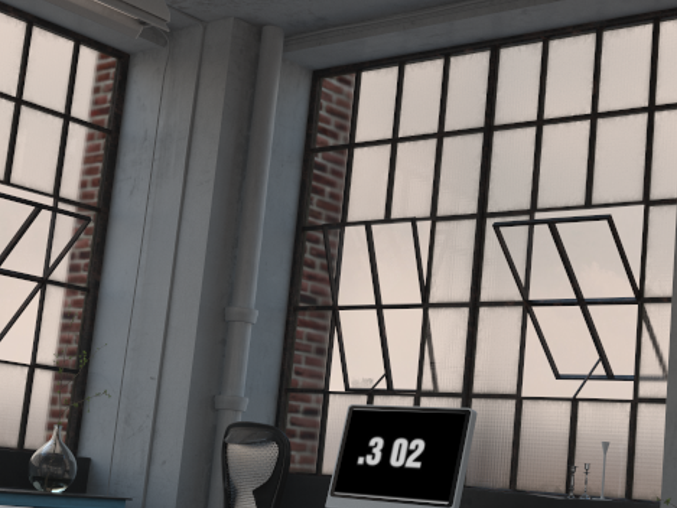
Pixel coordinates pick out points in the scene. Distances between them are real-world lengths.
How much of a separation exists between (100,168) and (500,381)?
2.63 meters

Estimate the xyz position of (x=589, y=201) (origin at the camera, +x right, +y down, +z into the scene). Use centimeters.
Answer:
(118, -25, 595)

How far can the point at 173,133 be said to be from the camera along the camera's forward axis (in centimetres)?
701

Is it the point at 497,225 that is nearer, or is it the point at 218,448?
the point at 497,225

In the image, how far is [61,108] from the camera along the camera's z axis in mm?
7076

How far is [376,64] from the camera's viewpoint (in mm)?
7011

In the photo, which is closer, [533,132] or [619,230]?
[533,132]

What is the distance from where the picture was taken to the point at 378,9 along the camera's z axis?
6.53m

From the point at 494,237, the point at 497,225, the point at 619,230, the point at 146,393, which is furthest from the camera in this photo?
the point at 619,230

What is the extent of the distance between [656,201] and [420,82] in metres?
1.63

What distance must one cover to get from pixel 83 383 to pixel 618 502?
3.09m

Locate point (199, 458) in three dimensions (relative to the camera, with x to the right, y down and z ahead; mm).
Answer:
(-697, 1037, 6562)

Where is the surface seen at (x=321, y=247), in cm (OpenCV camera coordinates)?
(-9, -4, 705)

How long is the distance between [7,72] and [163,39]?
2.87ft

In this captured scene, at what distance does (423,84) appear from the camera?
6.79 meters

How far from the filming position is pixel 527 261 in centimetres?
592

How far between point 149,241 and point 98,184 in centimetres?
53

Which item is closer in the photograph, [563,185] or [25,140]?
[563,185]

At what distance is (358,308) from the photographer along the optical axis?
6766 mm

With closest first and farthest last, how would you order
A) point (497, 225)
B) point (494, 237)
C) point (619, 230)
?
point (497, 225) < point (494, 237) < point (619, 230)

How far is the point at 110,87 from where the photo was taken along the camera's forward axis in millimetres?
7328

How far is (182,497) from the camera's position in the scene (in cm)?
646

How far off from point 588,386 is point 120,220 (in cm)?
2950
